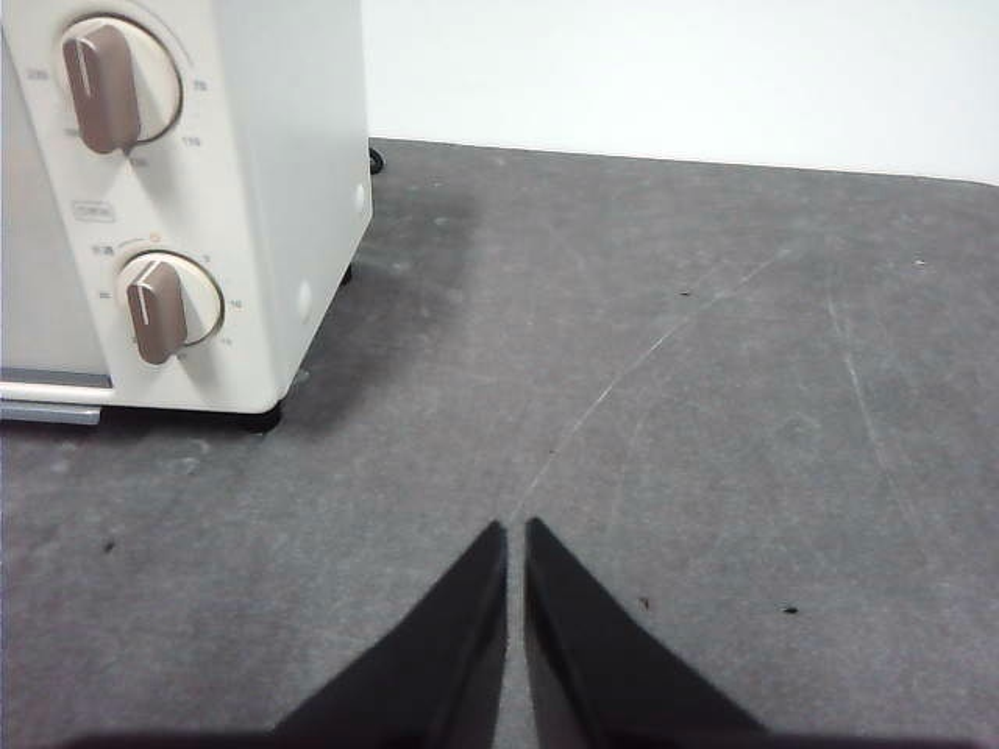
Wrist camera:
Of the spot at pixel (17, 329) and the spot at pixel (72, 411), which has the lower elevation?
spot at pixel (72, 411)
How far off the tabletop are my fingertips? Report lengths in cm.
11.4
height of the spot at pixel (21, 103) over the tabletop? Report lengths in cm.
14.5
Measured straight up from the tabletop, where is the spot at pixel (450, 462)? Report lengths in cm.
0.0
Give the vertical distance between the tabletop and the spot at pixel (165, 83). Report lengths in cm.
15.4
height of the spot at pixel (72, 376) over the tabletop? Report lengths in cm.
3.7
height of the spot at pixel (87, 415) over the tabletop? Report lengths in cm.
2.1
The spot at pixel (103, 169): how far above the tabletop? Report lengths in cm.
12.5
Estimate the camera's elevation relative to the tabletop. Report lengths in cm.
20.8
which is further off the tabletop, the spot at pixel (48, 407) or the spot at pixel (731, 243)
spot at pixel (48, 407)
